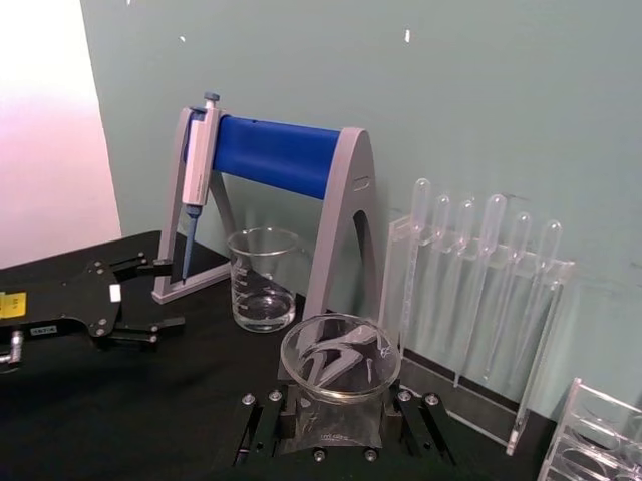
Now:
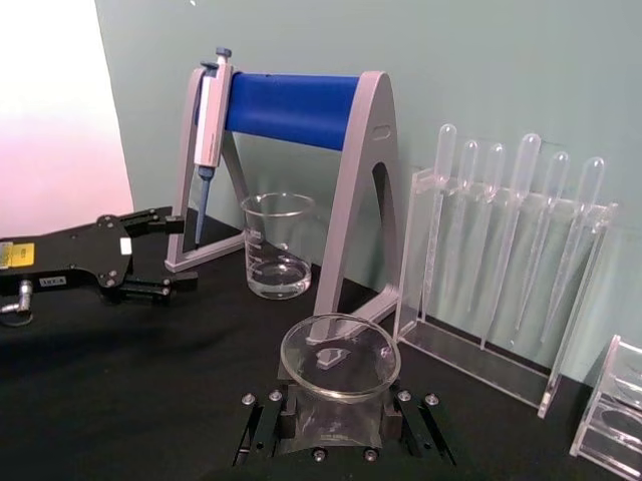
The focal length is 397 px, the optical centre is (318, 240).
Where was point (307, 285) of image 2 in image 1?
[292, 316]
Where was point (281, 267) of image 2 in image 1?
[266, 299]
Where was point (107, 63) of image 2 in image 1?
[97, 88]
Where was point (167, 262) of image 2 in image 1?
[154, 293]
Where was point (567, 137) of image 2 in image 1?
[531, 194]
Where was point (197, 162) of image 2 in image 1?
[184, 200]
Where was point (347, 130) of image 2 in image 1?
[329, 180]
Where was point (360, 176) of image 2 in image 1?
[341, 222]
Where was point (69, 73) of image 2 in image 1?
[58, 98]
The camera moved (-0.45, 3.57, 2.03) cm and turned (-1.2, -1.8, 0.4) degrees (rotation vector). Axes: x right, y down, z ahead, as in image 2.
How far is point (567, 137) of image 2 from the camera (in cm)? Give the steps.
Match in image 1: (531, 194)
Lens distortion: small
Corrected for the turn = (531, 194) rotated by (1.2, 1.8, -0.4) degrees = (548, 183)
Disparity in y = 183 - 137 = 46 px
Pixels from centre = 183 - 240 = -57 px
Depth = (focal length · move down - pixels from centre · move ahead) / disparity = (397 · 3.57 - (-57) · 2.03) / 46 = (1417.29 - (-115.71)) / 46 = 1533 / 46 = 33.3 cm
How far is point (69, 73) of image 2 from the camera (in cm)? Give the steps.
Match in image 1: (58, 98)
Lens distortion: small
Corrected for the turn = (58, 98) rotated by (1.2, 1.8, -0.4) degrees = (73, 93)
Disparity in y = 93 - 73 = 20 px
Pixels from centre = 93 - 240 = -147 px
Depth = (focal length · move down - pixels from centre · move ahead) / disparity = (397 · 3.57 - (-147) · 2.03) / 20 = (1417.29 - (-298.41)) / 20 = 1715.7 / 20 = 85.8 cm
